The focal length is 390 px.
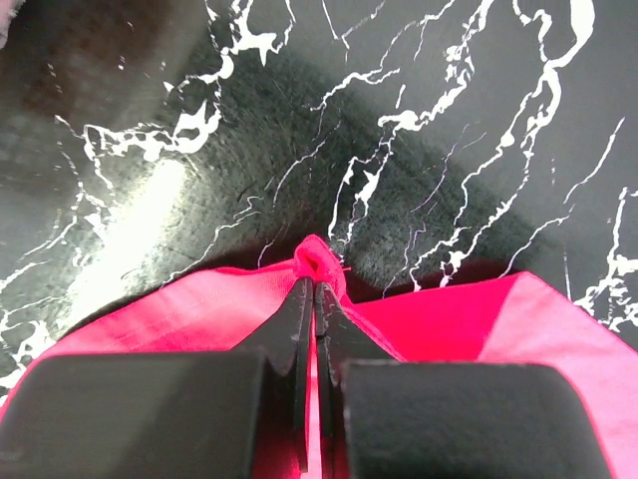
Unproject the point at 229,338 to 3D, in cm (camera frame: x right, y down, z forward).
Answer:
(-4.9, 5.1, 20.9)

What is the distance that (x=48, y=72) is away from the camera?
0.176 m

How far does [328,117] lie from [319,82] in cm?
1.7

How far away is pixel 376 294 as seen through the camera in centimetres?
21.7

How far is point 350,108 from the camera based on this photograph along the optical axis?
19.4 cm

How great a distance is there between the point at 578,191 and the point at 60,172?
27.3 centimetres

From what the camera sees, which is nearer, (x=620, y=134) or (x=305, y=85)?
(x=305, y=85)

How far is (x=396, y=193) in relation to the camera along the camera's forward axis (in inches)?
8.11

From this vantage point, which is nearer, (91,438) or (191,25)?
(91,438)

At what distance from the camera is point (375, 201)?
206 mm

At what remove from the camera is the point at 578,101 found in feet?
0.677

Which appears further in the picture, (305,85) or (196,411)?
(305,85)

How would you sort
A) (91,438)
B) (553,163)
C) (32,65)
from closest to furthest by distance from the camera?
1. (91,438)
2. (32,65)
3. (553,163)

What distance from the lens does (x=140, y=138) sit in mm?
186

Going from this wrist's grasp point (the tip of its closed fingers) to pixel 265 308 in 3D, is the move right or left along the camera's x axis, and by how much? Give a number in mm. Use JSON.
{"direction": "left", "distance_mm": 27}

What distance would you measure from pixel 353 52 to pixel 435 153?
65 mm

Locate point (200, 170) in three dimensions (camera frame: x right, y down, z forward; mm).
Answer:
(-59, -36, 192)

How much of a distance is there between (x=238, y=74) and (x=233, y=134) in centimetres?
2.8

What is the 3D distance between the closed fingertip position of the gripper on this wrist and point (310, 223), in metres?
0.063

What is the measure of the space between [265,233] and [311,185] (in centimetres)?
3.4

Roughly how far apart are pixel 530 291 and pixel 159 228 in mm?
208

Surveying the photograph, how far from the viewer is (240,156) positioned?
0.633 ft

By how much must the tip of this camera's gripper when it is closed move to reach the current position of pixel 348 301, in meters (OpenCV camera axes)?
(0.017, 0.013, 0.062)

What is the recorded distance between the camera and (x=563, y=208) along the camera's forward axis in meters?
0.219

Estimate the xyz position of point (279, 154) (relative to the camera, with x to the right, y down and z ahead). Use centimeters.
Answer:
(-2.0, -4.5, 19.5)

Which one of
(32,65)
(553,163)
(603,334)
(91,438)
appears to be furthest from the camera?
(603,334)

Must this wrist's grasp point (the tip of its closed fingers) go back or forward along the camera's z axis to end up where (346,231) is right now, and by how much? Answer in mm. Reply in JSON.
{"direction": "forward", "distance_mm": 58}
